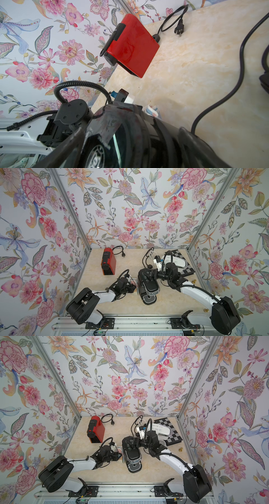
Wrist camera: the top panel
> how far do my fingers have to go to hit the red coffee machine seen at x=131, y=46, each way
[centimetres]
Left 0.5 centimetres, then up 3.1 centimetres, then forward 35.4 centimetres
